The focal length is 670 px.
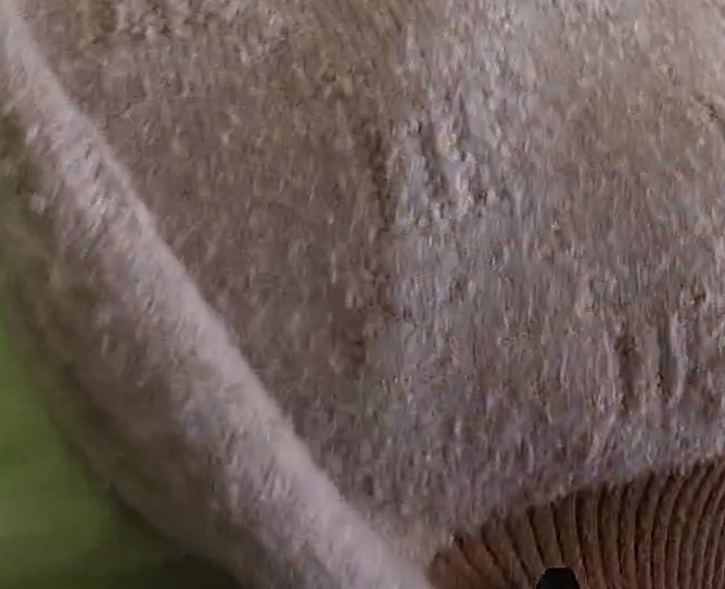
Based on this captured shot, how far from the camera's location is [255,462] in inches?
3.13

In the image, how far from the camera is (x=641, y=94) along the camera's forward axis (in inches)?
4.44

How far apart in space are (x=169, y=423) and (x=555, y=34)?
91mm

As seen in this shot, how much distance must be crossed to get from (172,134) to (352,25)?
33 mm

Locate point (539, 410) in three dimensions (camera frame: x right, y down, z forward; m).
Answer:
(0.026, 0.017, 0.096)

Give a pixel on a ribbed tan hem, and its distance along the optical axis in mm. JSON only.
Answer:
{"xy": [719, 530], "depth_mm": 106}

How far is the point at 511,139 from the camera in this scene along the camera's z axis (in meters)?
0.10

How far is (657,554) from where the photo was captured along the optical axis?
103 mm

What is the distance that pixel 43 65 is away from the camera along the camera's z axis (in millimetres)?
89

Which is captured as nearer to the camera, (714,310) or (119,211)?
(119,211)

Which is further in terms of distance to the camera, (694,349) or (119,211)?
(694,349)

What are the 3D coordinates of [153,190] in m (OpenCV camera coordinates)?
(-0.029, -0.015, 0.089)

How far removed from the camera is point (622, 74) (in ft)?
0.37

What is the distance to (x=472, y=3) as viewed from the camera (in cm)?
10.8

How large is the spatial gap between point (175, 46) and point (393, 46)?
3.3cm

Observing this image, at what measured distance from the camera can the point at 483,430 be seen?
0.311 ft

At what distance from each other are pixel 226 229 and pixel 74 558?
51 mm

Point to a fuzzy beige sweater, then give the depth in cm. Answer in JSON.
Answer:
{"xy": [446, 115], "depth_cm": 9.9}
